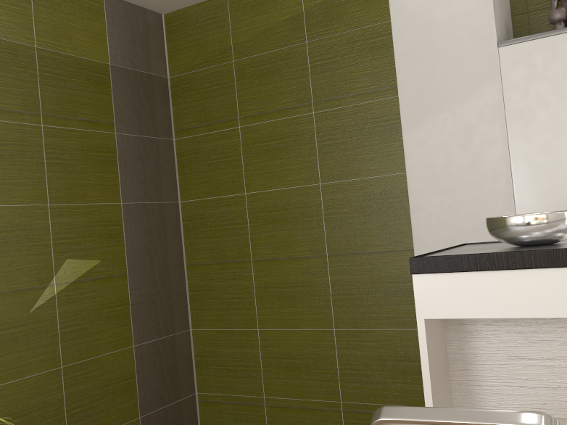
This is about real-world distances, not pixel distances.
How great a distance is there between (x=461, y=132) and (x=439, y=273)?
4.89 feet

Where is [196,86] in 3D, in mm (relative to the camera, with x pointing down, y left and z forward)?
(-812, 559, 4142)

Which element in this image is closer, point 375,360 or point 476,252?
point 476,252

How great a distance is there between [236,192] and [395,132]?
1095 millimetres

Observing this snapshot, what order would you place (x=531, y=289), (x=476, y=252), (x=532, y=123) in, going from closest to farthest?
(x=531, y=289) < (x=476, y=252) < (x=532, y=123)

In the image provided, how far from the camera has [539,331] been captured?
205cm

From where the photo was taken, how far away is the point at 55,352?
329cm

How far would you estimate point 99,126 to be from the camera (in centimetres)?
369

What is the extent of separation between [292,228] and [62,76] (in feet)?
5.05

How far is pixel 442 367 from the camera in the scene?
84.3 inches

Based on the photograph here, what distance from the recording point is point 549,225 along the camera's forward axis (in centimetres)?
202

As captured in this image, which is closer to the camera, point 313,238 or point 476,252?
point 476,252

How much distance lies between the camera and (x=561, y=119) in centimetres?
305

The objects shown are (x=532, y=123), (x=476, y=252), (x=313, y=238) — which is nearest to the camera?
(x=476, y=252)

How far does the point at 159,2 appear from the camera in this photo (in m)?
4.04

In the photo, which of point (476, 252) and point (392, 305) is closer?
point (476, 252)

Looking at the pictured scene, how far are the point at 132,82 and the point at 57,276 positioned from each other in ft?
4.31

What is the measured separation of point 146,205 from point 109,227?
342mm

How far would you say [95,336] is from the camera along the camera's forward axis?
3.52 metres

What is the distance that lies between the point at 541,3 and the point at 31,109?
2790mm

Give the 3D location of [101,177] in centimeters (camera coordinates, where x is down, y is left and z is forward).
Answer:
(-20, 104, 367)

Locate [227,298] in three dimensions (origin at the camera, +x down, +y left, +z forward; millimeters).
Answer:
(542, 355, 4066)

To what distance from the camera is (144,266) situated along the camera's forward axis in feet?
12.8
